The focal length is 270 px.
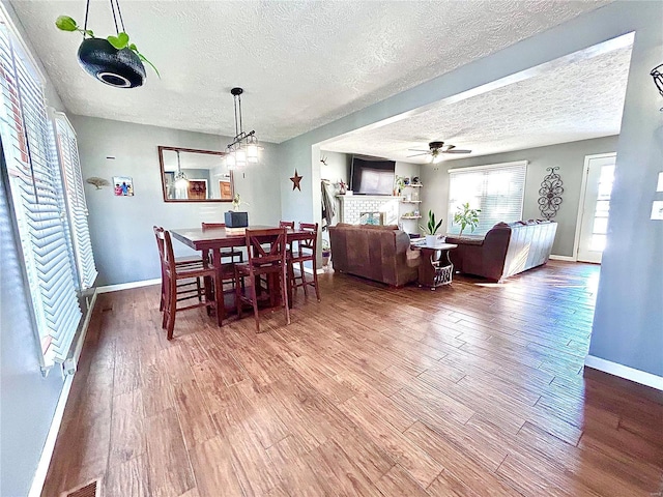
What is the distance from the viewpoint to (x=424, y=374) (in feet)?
6.37

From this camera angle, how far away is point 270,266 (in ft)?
9.34

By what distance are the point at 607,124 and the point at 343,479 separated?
6202 millimetres

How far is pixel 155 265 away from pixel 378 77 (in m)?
4.20

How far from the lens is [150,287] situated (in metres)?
4.26

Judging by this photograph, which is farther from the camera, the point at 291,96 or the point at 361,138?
the point at 361,138

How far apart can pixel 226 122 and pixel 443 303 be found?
3954 mm

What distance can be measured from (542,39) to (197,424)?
3.54 meters

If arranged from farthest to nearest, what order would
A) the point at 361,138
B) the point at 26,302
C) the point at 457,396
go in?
the point at 361,138 > the point at 457,396 > the point at 26,302

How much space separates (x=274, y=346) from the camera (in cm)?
236

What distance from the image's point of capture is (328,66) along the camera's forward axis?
99.0 inches

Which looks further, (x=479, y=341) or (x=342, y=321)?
(x=342, y=321)

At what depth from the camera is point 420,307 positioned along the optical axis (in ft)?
10.6

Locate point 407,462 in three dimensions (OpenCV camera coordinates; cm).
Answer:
(35, 99, 128)

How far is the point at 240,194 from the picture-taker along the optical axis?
5070mm

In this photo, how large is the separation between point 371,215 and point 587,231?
14.6 ft

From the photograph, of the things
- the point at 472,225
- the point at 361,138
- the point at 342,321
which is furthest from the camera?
the point at 472,225

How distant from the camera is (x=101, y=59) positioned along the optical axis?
4.39 feet

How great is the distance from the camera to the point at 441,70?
8.75ft

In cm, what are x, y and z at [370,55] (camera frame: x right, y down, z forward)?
(33, -165, 235)

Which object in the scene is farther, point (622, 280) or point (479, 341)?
point (479, 341)

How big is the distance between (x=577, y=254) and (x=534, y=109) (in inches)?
144

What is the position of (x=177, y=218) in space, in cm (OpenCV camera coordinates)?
(-254, -49, 453)
